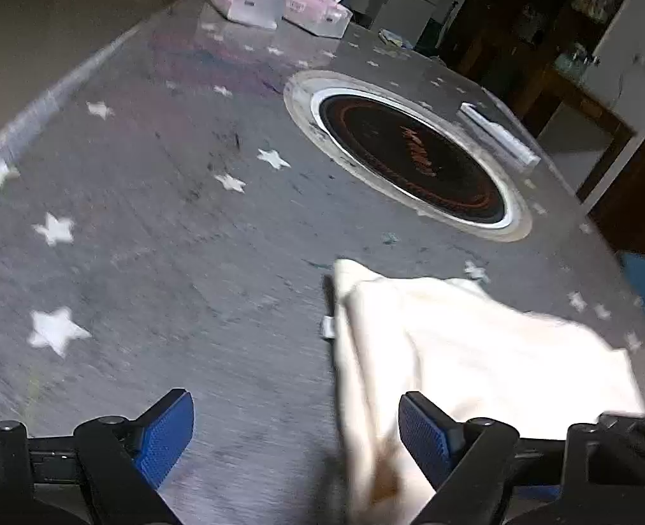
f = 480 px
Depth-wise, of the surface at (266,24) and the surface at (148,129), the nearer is the surface at (148,129).
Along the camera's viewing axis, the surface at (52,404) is 16 cm out.
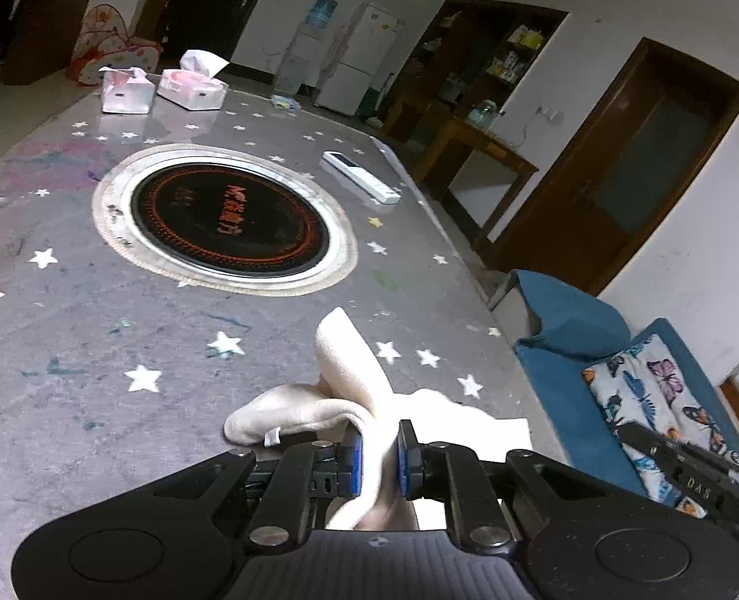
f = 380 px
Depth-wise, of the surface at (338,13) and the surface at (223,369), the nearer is the surface at (223,369).
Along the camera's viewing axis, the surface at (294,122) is 75 cm out.
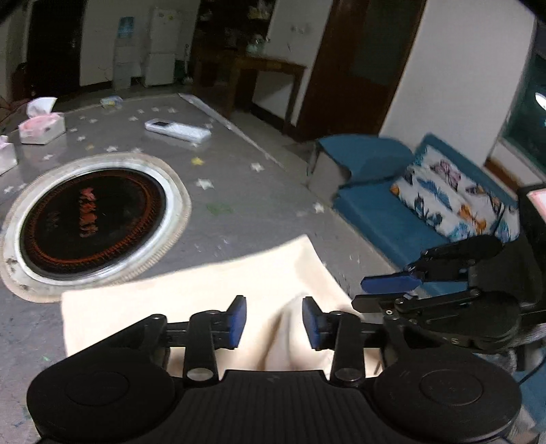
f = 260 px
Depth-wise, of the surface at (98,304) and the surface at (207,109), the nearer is the surface at (98,304).
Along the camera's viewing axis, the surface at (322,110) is 214 cm out.
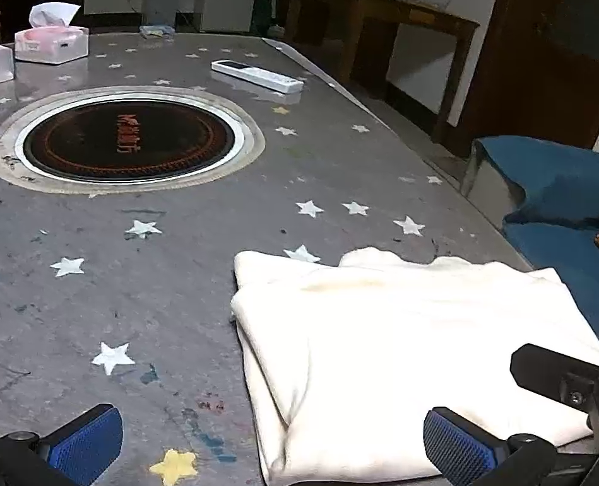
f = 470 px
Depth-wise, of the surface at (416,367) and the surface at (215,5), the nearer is the surface at (416,367).
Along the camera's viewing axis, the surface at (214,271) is 32 cm out.
